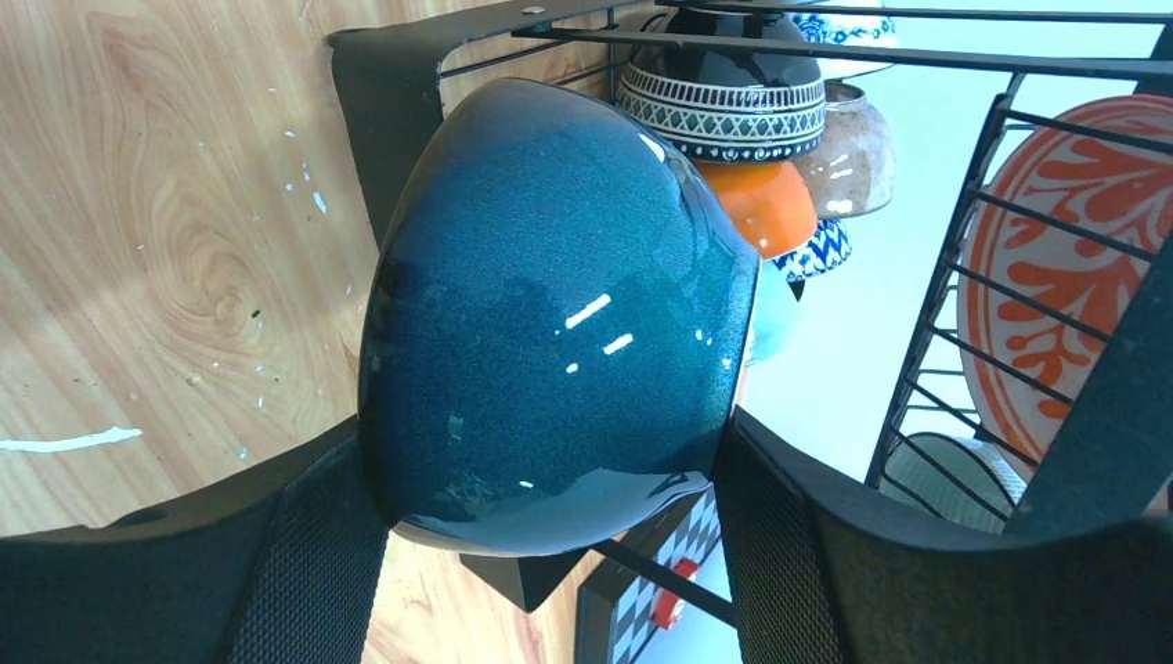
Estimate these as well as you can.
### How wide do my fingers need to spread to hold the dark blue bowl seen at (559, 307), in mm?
73

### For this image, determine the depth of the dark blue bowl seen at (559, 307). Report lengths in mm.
104

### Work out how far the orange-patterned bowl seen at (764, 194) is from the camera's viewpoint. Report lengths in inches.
12.2

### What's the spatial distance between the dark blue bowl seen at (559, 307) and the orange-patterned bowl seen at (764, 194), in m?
0.237

